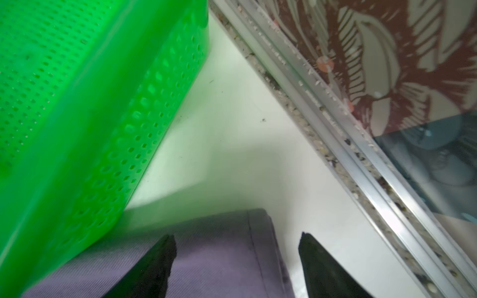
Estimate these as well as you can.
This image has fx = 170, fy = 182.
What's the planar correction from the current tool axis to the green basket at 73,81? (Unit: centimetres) 4.4 cm left / 8.3 cm up
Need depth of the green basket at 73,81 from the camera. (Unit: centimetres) about 4.4 cm
